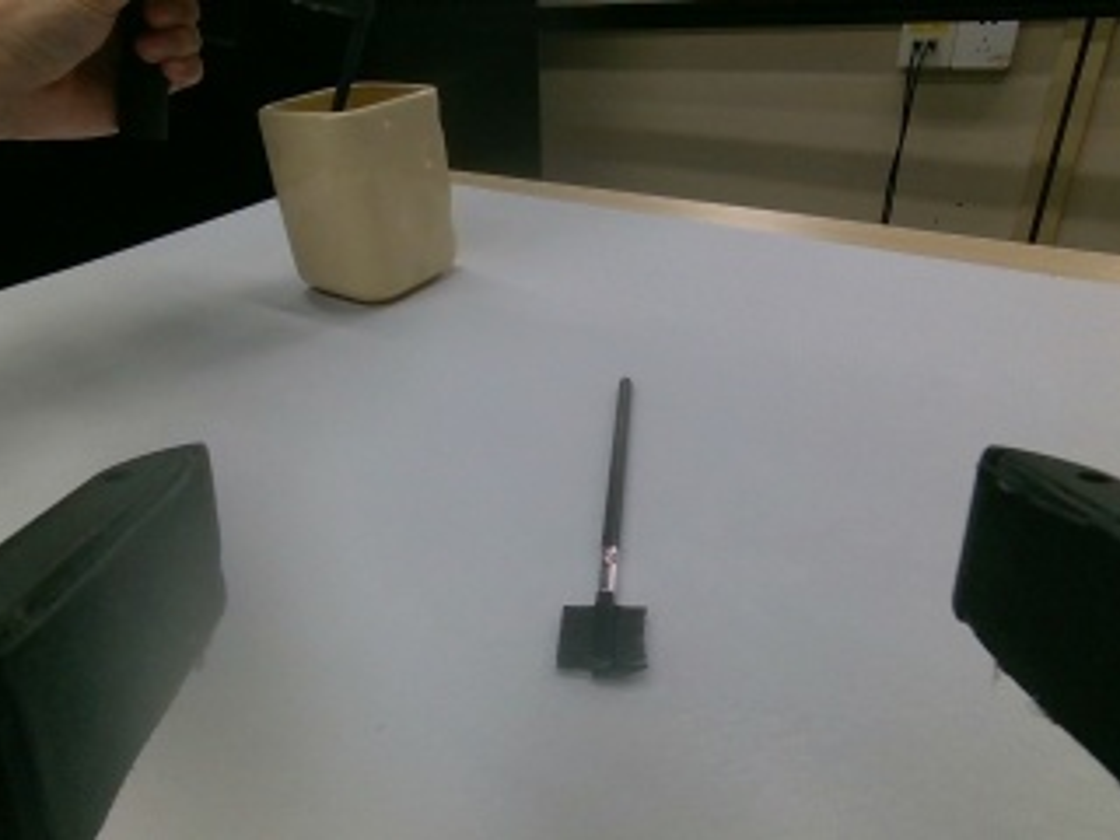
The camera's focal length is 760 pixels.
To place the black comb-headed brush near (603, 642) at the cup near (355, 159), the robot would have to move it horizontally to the left in the image.
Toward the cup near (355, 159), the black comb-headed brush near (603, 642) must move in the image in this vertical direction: up.
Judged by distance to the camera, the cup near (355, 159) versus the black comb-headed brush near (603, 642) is farther.
